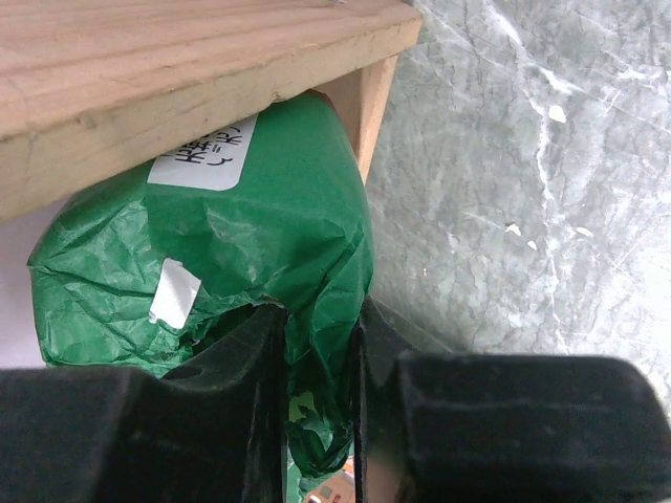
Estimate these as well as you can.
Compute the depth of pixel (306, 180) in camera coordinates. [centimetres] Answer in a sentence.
Pixel (306, 180) is at a depth of 12.1 centimetres.
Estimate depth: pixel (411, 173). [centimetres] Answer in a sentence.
From the viewpoint of this photo, pixel (411, 173) is 29.0 centimetres away.
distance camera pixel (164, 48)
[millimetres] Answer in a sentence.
From the lens, pixel (164, 48) is about 103 millimetres away.
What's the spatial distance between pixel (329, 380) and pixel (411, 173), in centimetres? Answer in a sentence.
The estimated distance from pixel (411, 173) to pixel (329, 380) is 20.3 centimetres.
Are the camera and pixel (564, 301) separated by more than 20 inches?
no
